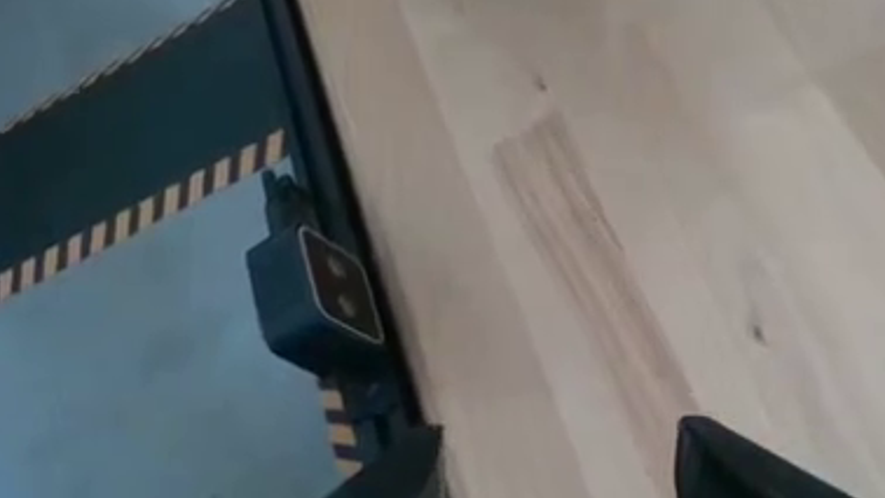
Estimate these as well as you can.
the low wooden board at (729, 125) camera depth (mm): 297
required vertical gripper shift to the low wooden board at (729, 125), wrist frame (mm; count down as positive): -26
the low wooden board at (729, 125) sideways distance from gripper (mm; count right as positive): 81
